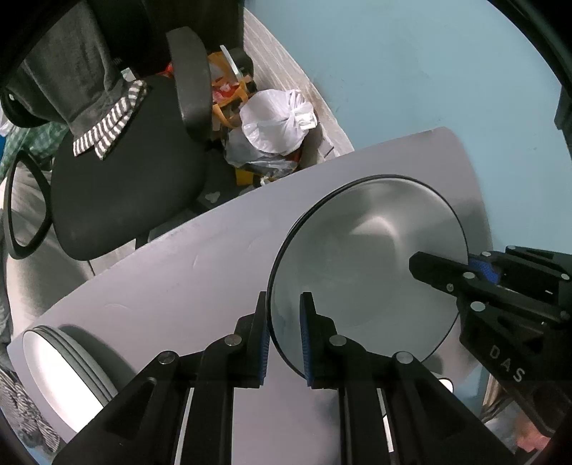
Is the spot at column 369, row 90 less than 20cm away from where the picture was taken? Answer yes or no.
no
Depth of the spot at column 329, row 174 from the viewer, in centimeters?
The spot at column 329, row 174 sits about 18.7cm away.
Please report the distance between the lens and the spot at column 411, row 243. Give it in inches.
I'd estimate 5.0in.
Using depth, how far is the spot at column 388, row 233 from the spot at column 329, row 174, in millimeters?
Straight line: 80mm.
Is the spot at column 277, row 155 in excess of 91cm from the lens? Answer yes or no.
no
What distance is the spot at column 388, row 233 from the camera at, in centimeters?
It's roughly 13.6cm from the lens.
